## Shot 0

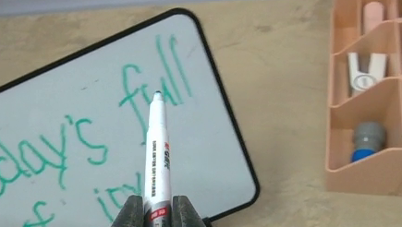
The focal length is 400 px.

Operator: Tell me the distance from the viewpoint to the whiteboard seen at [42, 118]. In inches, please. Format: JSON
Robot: {"estimate_in": 14.3}
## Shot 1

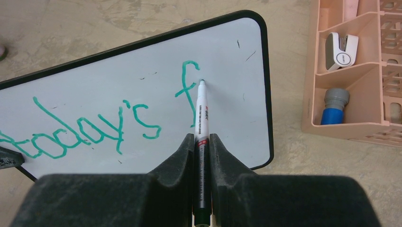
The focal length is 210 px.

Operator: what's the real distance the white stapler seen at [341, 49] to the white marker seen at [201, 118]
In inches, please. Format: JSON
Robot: {"estimate_in": 11.1}
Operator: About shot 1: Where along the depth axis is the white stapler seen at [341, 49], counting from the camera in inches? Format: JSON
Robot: {"estimate_in": 12.2}
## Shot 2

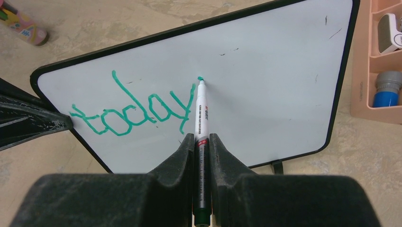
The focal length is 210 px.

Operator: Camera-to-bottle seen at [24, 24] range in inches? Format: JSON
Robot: {"estimate_in": 15.2}
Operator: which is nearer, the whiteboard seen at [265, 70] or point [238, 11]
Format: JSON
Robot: {"estimate": "point [238, 11]"}
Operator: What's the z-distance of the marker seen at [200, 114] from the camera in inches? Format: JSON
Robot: {"estimate_in": 6.5}
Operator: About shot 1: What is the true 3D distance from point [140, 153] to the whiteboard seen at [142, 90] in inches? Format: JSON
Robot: {"estimate_in": 3.4}
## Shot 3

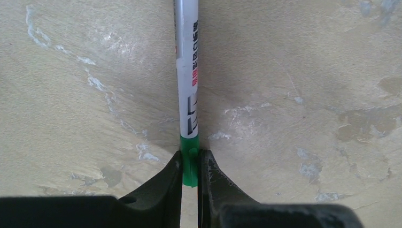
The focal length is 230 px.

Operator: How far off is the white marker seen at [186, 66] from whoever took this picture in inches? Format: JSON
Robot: {"estimate_in": 4.2}
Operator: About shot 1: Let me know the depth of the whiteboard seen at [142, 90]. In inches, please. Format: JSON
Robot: {"estimate_in": 7.7}
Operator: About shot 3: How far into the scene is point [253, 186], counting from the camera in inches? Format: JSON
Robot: {"estimate_in": 6.6}
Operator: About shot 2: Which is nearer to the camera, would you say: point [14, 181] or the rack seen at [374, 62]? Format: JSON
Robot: {"estimate": "rack seen at [374, 62]"}
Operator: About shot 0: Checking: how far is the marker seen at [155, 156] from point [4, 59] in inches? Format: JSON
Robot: {"estimate_in": 25.6}
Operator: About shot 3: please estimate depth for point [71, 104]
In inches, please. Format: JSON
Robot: {"estimate_in": 5.2}
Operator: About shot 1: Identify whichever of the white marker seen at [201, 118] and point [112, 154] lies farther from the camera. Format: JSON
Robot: {"estimate": "point [112, 154]"}
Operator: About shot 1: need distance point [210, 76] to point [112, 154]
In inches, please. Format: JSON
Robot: {"estimate_in": 5.8}
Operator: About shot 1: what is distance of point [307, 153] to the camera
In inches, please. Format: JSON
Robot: {"estimate_in": 12.5}
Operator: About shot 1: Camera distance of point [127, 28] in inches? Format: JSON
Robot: {"estimate_in": 16.6}
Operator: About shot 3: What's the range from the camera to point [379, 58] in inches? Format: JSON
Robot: {"estimate_in": 4.6}
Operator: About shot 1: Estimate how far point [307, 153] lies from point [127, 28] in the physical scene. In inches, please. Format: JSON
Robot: {"estimate_in": 16.2}
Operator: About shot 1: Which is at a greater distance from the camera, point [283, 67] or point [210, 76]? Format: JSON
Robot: {"estimate": "point [283, 67]"}
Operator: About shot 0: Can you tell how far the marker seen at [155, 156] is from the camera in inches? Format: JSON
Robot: {"estimate_in": 6.3}
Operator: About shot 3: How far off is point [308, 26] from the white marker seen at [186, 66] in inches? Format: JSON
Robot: {"estimate_in": 2.4}
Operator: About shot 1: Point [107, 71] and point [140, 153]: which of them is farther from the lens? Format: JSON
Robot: {"estimate": "point [140, 153]"}
